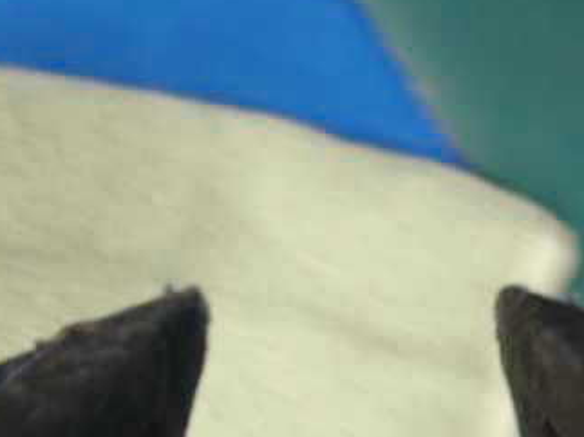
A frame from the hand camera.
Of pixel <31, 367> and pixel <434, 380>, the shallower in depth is pixel <31, 367>.
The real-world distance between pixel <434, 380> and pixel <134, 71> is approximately 4.2 inches.
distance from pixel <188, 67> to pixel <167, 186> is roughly 1.3 inches
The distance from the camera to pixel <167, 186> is 11.3 inches.
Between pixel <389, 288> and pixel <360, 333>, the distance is 0.5 inches.
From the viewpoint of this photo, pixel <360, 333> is 11.0 inches away.
